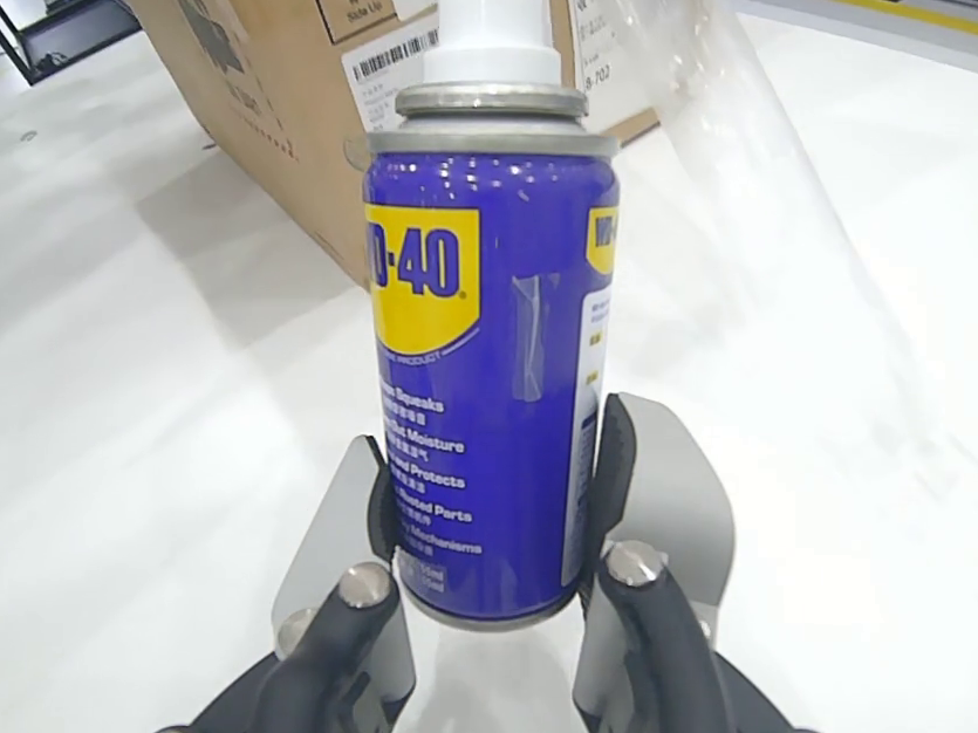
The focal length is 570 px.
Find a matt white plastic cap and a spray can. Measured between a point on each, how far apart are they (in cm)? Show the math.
Matt white plastic cap: at (493, 24), depth ~ 8.2 cm
Spray can: at (489, 196), depth ~ 7.7 cm
Gap in the image plane ~ 2.9 cm
Depth gap = 8.2 - 7.7 = 0.5 cm
Distance = sqrt(gap in the image plane**2 + depth gap**2) = sqrt(2.9**2 + 0.5**2) = 2.9 cm
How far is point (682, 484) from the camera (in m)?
0.09
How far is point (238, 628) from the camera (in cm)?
19.4
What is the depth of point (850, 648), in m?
0.16
